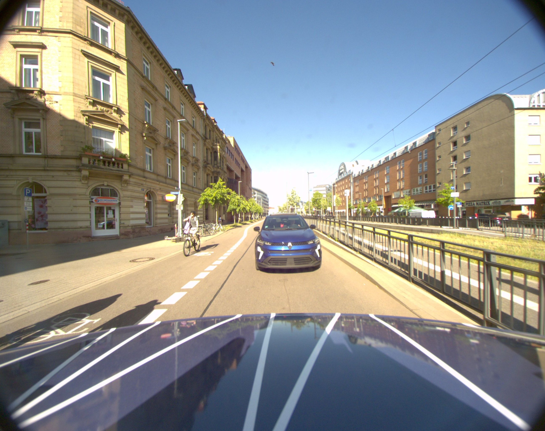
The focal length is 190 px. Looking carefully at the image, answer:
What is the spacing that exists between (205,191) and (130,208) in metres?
9.60

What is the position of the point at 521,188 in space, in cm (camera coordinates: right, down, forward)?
(3472, -413, 2683)

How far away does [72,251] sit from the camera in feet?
32.1

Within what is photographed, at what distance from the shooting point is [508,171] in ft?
90.2

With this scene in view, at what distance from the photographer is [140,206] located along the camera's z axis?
48.3 ft

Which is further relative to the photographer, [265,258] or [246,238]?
[246,238]

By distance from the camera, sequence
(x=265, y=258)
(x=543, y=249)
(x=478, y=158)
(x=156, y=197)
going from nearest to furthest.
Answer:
(x=265, y=258) → (x=543, y=249) → (x=156, y=197) → (x=478, y=158)

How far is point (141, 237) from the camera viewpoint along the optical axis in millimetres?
14552

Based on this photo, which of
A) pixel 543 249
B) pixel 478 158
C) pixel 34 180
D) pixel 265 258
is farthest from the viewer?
pixel 478 158

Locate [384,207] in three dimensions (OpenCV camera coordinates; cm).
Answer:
(3532, -326, 6110)

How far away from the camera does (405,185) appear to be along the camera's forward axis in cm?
5040

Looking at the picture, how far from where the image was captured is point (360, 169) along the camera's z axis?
7960cm

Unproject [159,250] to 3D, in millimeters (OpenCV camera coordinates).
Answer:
(-5918, 1707, 9937)

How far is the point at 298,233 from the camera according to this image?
557 centimetres

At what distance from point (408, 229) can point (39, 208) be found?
26632mm

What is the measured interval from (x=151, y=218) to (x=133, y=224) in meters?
2.71

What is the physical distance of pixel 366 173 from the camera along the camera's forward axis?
7235 centimetres

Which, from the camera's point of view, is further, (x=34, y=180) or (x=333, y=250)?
(x=34, y=180)

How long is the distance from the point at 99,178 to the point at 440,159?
5307 centimetres

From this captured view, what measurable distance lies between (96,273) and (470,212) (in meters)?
49.7

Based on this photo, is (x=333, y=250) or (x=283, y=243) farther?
(x=333, y=250)

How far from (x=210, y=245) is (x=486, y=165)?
43.2 m

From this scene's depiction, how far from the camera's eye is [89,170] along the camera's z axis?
11347 mm
